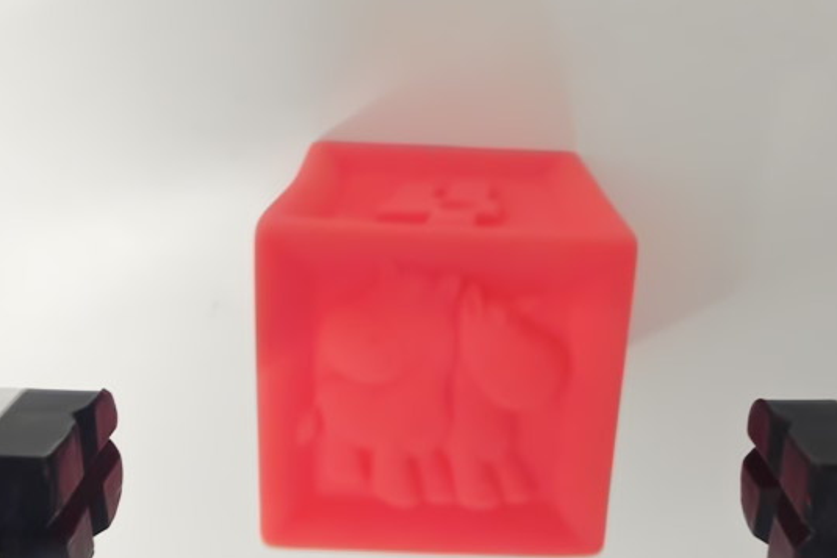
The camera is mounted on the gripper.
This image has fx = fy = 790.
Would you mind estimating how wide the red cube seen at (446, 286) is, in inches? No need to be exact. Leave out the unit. 2
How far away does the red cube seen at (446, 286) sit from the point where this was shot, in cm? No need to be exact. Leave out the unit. 11
